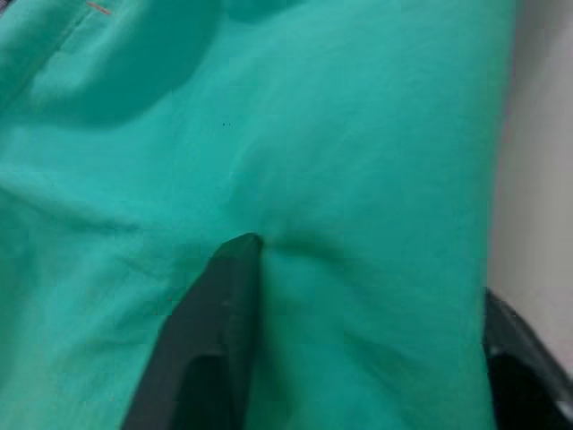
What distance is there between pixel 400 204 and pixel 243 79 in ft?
0.21

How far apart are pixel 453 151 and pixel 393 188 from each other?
0.041ft

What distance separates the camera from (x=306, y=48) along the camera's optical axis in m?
0.09

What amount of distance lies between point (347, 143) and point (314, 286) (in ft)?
0.11

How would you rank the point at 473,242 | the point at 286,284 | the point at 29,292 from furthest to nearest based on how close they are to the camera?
the point at 29,292
the point at 286,284
the point at 473,242

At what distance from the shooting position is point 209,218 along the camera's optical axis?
9.7 centimetres

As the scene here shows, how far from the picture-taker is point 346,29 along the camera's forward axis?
0.08m

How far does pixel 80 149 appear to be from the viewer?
11.8 centimetres

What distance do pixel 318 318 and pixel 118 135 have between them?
0.294 feet

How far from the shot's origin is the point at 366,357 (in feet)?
0.23

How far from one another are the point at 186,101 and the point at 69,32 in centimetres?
5.2

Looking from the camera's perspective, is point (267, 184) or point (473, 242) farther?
point (267, 184)

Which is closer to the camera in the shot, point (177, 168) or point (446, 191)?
point (446, 191)

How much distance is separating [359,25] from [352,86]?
16 mm

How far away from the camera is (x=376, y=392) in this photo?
0.223 ft

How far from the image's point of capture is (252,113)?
98mm

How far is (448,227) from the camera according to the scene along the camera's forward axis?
6.3cm

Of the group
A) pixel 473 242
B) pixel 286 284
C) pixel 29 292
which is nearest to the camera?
pixel 473 242

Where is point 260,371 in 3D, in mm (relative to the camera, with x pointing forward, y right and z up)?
(83, -5, -37)

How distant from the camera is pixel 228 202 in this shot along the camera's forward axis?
0.10 meters

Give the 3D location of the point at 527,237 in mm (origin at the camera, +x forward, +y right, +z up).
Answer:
(95, 66, -6)

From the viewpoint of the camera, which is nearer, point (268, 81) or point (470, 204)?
point (470, 204)

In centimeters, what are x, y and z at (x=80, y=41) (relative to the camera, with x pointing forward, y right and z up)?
(12.1, -7.1, 6.0)
